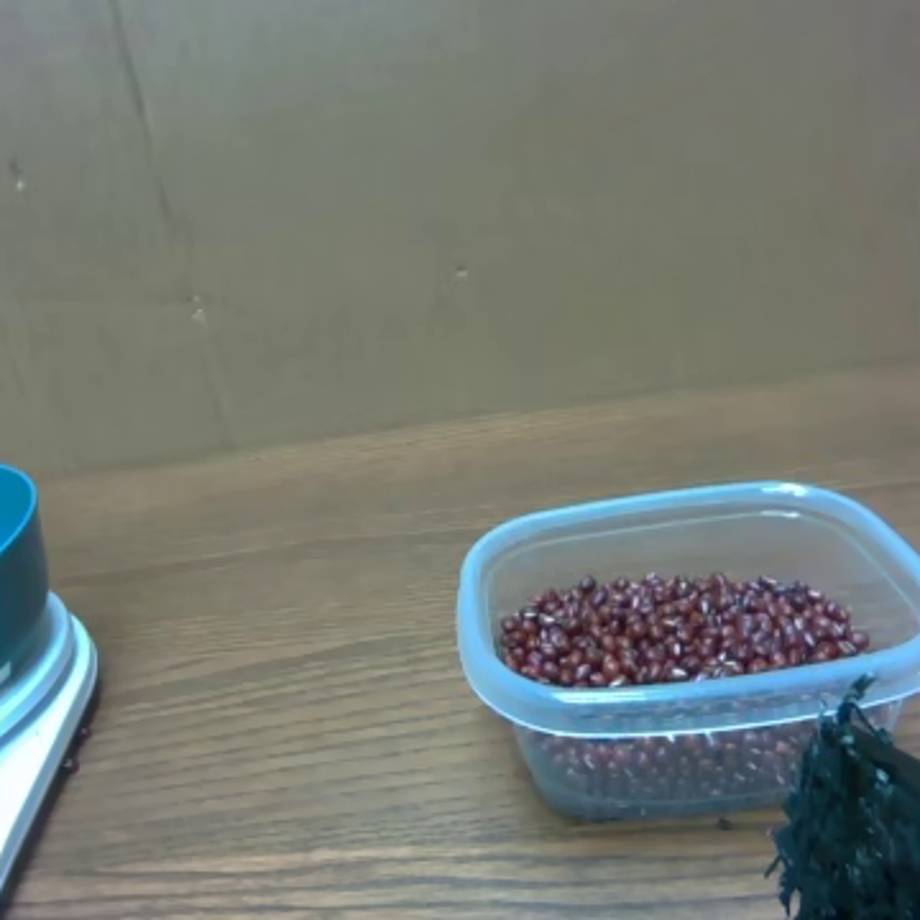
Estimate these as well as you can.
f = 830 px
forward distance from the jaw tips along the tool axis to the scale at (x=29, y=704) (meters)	0.20
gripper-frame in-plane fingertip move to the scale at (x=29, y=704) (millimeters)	left: 159, down: 171
